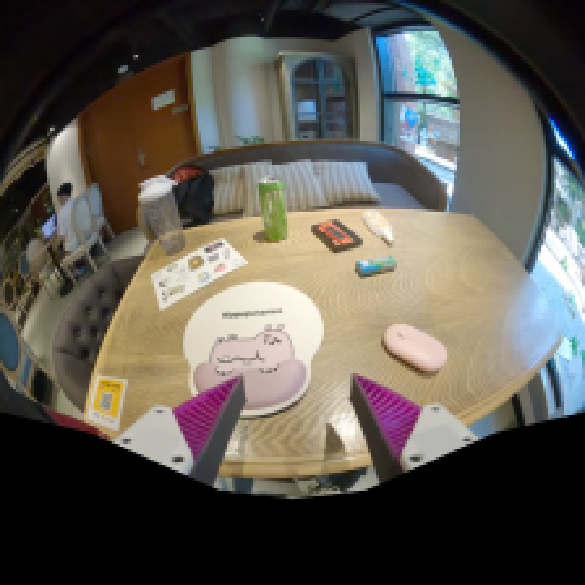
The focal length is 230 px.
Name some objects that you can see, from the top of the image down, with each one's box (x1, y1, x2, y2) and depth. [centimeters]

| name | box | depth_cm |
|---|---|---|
| gray sofa | [167, 138, 447, 212] | 130.0 |
| striped pillow | [245, 159, 329, 214] | 116.6 |
| striped pillow | [313, 162, 381, 206] | 118.6 |
| striped pillow | [209, 165, 248, 214] | 129.1 |
| black backpack | [172, 170, 214, 225] | 119.9 |
| green drink can | [259, 178, 287, 240] | 45.4 |
| small white object | [363, 209, 394, 245] | 55.5 |
| black red cassette tape | [311, 219, 363, 253] | 52.3 |
| blue green battery | [355, 256, 397, 277] | 42.5 |
| hippo mouse pad | [183, 282, 324, 418] | 34.8 |
| pink computer mouse | [384, 324, 447, 373] | 28.9 |
| small white object | [400, 405, 478, 473] | 6.9 |
| small white object | [115, 405, 193, 475] | 6.9 |

